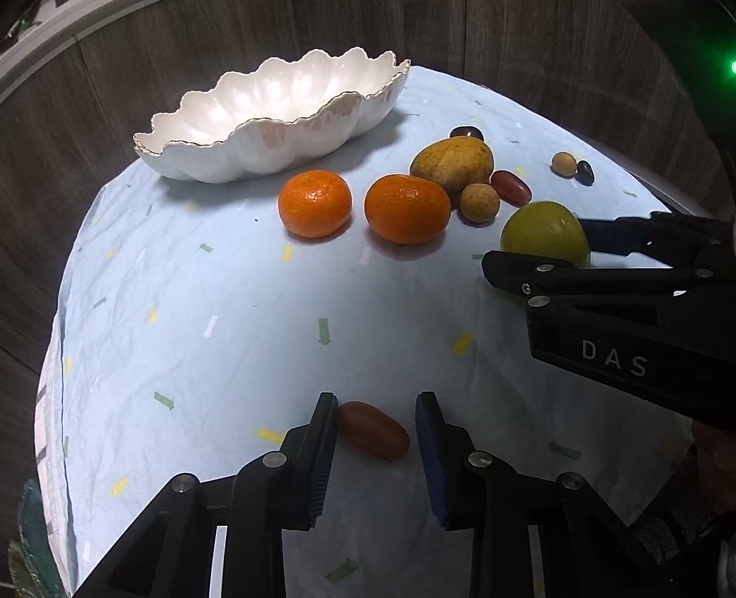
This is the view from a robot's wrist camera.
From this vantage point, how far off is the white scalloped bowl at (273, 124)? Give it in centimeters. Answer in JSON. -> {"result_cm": 16.9}
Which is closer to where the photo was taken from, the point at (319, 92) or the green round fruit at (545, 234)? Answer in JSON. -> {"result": "green round fruit at (545, 234)"}
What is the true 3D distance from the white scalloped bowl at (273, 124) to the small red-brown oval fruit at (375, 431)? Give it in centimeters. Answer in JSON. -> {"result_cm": 18.2}
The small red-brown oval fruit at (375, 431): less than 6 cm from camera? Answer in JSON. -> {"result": false}
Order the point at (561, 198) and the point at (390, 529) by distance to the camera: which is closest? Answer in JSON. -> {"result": "point at (390, 529)"}
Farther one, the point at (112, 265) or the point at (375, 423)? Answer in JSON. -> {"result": "point at (112, 265)"}
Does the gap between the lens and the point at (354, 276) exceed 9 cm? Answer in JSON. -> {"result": true}
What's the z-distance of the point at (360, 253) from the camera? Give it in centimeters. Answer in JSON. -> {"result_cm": 17.8}
